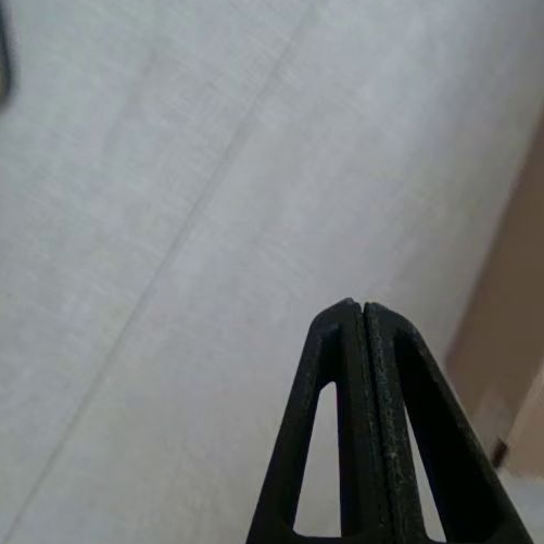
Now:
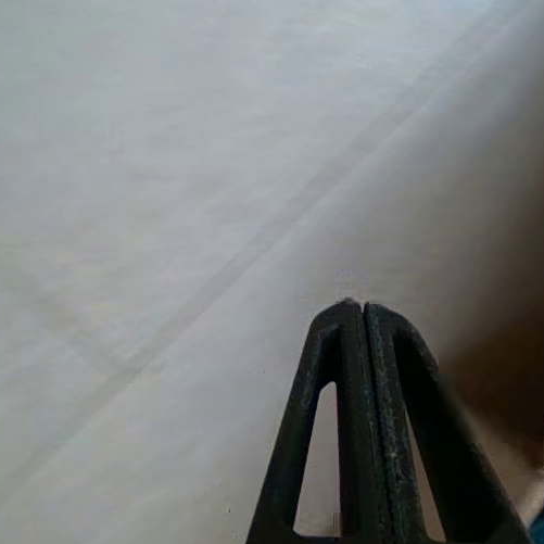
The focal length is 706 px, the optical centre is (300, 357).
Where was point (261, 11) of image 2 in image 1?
out of view
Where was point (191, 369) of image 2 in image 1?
out of view
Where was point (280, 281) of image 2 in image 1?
out of view
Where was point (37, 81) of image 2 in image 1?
out of view
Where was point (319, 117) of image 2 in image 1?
out of view
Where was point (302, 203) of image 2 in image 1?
out of view
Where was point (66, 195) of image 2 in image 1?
out of view
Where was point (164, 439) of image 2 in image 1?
out of view
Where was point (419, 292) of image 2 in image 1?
out of view
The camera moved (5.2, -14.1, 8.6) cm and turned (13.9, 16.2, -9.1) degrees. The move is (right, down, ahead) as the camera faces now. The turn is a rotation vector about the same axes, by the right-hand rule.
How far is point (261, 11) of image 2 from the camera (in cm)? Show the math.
Match in image 1: out of view, so can't triangulate
Depth ≈ 31.4 cm
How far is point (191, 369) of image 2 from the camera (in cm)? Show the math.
Match in image 1: out of view, so can't triangulate
Depth ≈ 34.9 cm
